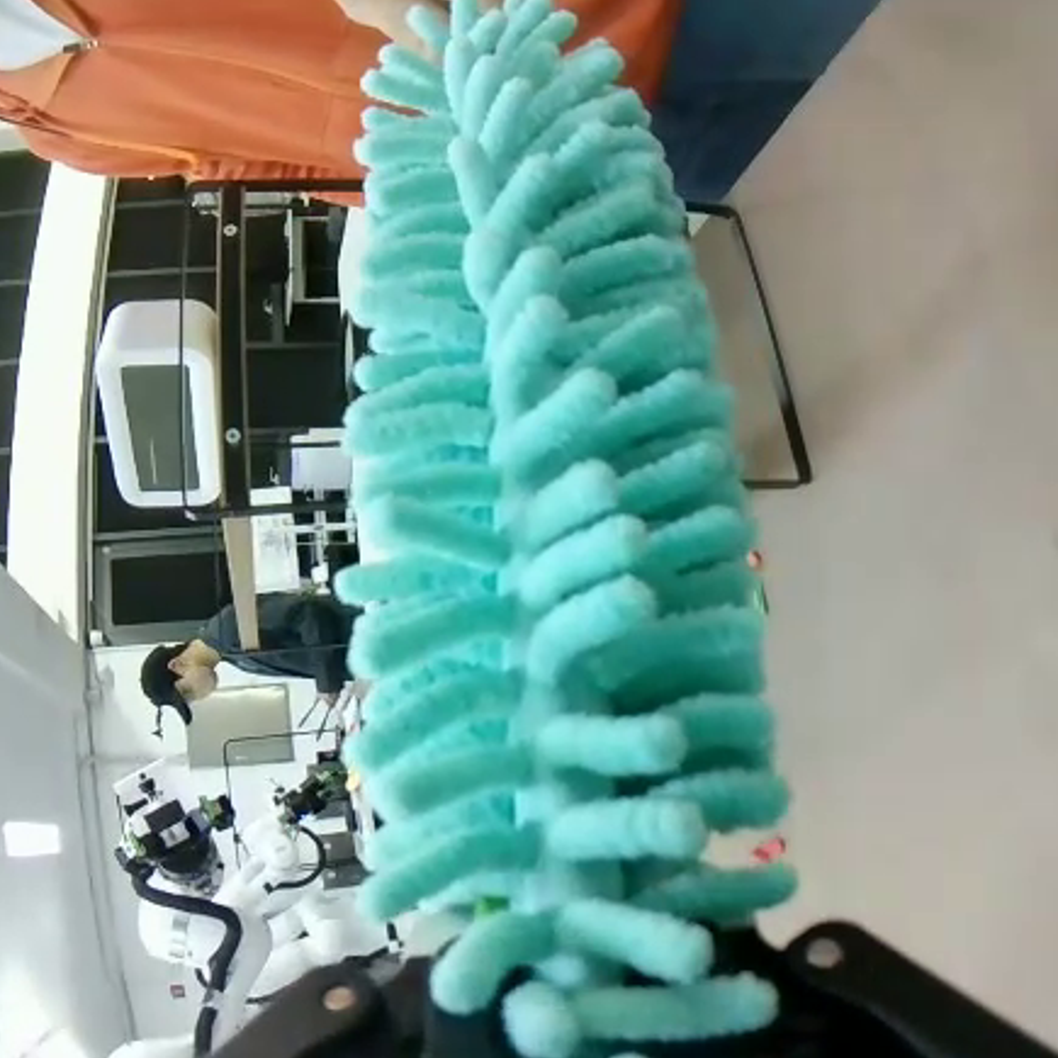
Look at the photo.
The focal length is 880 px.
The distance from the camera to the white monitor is 452 millimeters.
